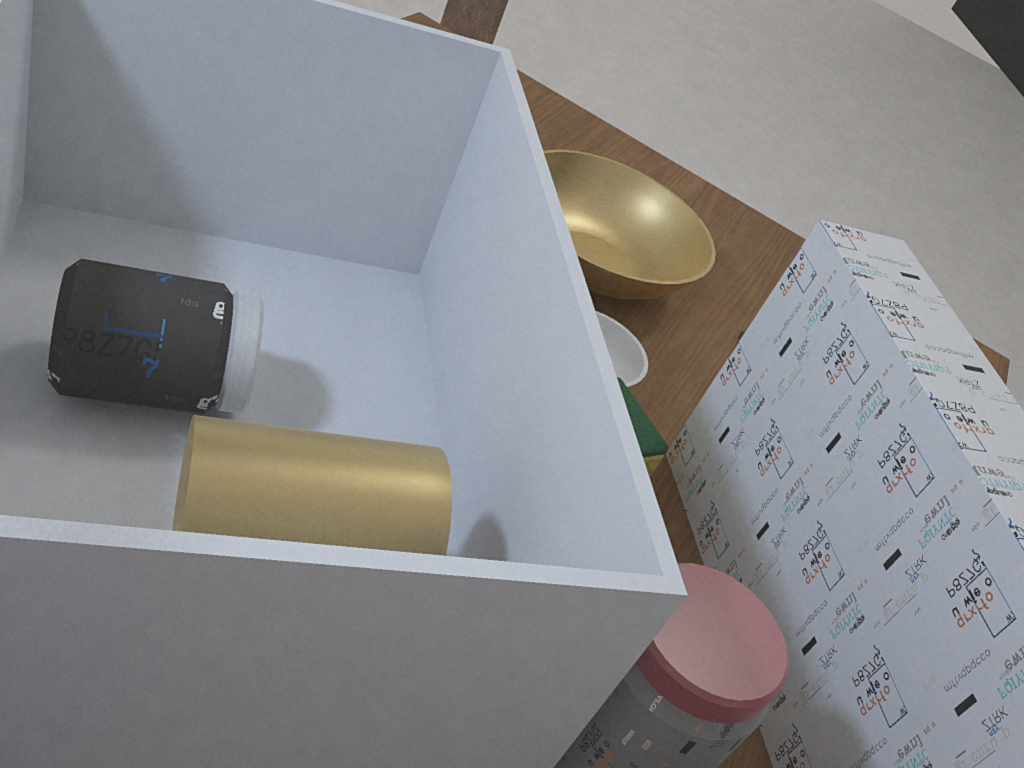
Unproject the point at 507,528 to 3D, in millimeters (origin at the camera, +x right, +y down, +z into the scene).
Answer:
(-2, 66, 467)

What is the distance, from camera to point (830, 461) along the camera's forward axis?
497 mm

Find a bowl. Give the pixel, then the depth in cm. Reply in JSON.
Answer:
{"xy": [628, 228], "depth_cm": 82.1}

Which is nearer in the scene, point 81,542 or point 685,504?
point 81,542

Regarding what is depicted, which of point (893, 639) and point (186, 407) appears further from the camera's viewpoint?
point (186, 407)

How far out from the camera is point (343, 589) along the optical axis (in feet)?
0.975

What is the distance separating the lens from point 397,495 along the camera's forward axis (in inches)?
16.26

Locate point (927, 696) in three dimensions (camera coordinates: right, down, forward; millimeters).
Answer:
(170, 128, 417)

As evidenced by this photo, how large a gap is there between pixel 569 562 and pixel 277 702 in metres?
0.123

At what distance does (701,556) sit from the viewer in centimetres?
59.3

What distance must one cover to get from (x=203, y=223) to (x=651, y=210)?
1.176ft

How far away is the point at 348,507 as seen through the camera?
404 mm

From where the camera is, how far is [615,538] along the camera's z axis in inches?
14.40

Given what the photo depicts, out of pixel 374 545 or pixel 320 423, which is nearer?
pixel 374 545

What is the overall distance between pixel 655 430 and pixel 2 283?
376mm

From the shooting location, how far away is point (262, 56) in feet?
1.865

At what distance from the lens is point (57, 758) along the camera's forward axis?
339mm

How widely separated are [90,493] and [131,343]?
73 millimetres
